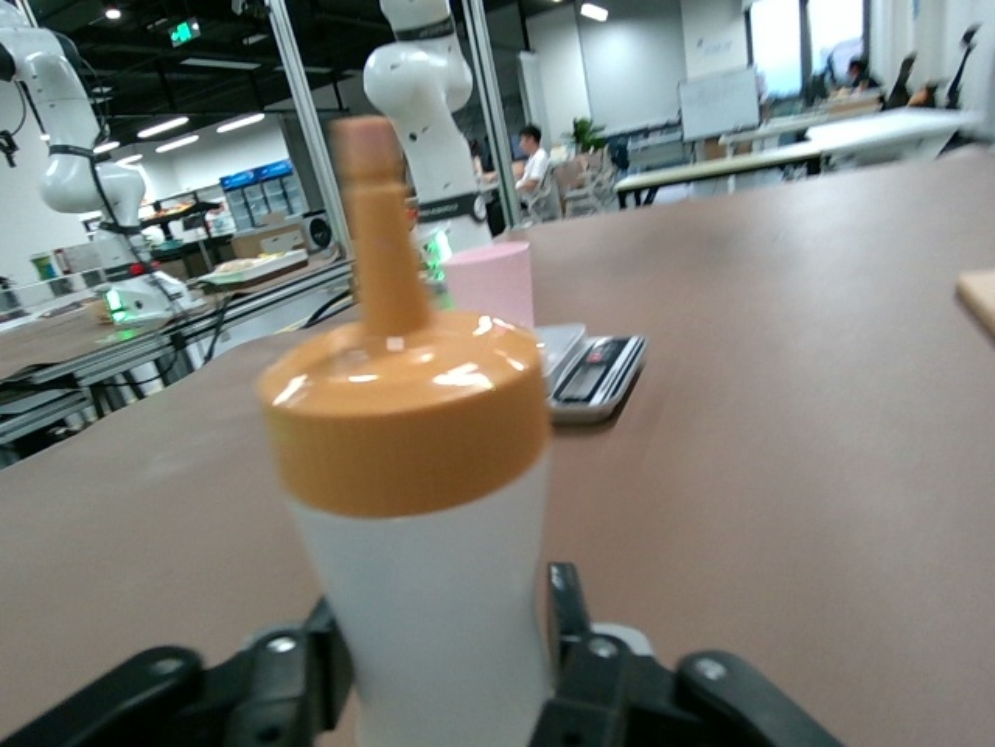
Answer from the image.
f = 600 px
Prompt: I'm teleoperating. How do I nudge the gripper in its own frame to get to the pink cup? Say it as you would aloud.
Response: zero inches right, four inches up and thirteen inches forward

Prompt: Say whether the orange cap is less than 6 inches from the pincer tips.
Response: yep

